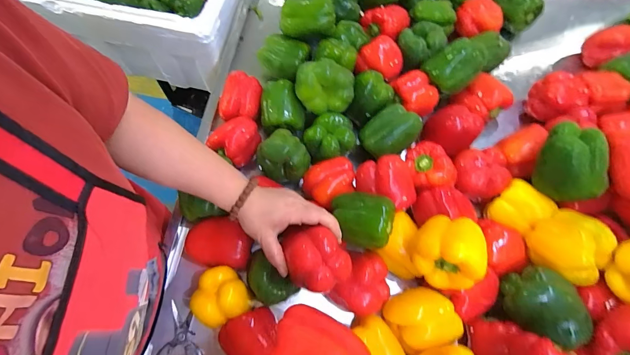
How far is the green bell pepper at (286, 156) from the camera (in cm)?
57.0
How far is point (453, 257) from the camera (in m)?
0.418
